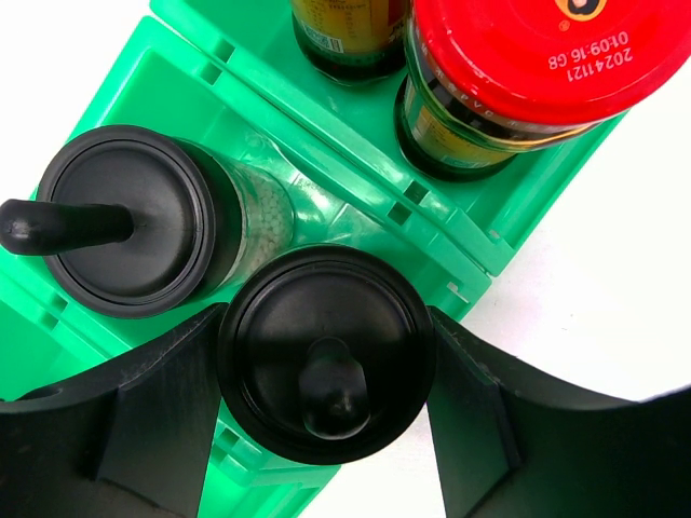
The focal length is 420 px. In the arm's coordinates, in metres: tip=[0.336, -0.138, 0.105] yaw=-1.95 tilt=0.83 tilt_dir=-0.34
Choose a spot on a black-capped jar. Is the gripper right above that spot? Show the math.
Black-capped jar: at (324, 367)
Where the gripper would land: (325, 313)
Gap right in the image ~ 0.005 m
Gap up in the image ~ -0.002 m
Image right, in the arm's axes = (cos(yaw), sin(yaw)) = (cos(-1.95), sin(-1.95)) = (-0.370, -0.929)
Image up, in the arm's axes = (-sin(yaw), cos(yaw)) = (0.929, -0.370)
Move = gap right * image right + gap up * image up = 0.005 * (-0.370, -0.929) + (-0.002) * (0.929, -0.370) = (-0.004, -0.004) m
New position = tip + move = (0.336, -0.138) + (-0.004, -0.004) = (0.332, -0.142) m
Distance to move = sqrt((-0.004)**2 + (-0.004)**2) = 0.006 m
Lined up (within 0.02 m)? 0.006 < 0.02, so yes
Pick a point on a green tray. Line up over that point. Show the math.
Green tray: at (475, 232)
Where the gripper would land: (325, 313)
Gap right in the image ~ 0.057 m
Gap up in the image ~ 0.029 m
Image right, in the arm's axes = (cos(yaw), sin(yaw)) = (cos(-1.95), sin(-1.95)) = (-0.370, -0.929)
Image up, in the arm's axes = (-sin(yaw), cos(yaw)) = (0.929, -0.370)
Move = gap right * image right + gap up * image up = 0.057 * (-0.370, -0.929) + 0.029 * (0.929, -0.370) = (0.006, -0.064) m
New position = tip + move = (0.336, -0.138) + (0.006, -0.064) = (0.342, -0.202) m
Distance to move = sqrt(0.006**2 + (-0.064)**2) = 0.064 m
Lined up before moving (within 0.02 m)? 0.064 >= 0.02, so no
